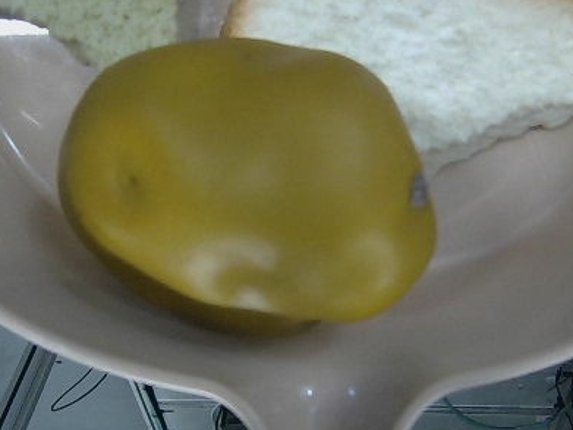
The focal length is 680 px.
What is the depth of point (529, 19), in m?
0.176
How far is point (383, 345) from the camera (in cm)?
16.1
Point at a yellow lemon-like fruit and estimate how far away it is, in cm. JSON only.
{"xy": [239, 173], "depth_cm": 13.8}
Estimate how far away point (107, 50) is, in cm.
18.3
